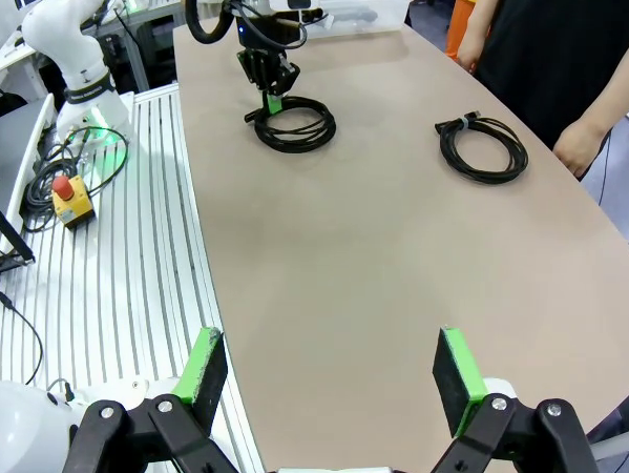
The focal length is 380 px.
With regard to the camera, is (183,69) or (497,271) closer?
(497,271)

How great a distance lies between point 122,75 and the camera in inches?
82.00

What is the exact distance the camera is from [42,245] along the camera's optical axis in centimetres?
65.0

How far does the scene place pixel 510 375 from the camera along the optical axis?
35.4cm

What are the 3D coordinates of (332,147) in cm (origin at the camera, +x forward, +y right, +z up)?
(57.0, 2.7, 13.6)

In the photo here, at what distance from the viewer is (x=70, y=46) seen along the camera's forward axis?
627 mm

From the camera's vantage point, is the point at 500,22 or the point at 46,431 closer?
the point at 46,431

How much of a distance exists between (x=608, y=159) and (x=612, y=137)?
36.3 centimetres

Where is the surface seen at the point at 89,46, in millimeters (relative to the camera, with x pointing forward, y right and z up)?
(675, -511, 431)

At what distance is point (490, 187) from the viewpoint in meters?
0.519

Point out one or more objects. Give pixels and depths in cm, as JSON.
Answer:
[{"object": "coil", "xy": [294, 124], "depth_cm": 60.5}, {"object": "tan table", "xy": [380, 252], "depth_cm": 45.3}]

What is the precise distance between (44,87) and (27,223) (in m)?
1.566

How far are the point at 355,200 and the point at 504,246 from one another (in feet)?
0.691

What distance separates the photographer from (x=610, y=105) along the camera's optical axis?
506 mm

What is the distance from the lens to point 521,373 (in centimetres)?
35.5

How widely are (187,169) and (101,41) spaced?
1.943 m

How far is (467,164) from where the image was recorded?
0.548m

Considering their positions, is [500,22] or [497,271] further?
[500,22]
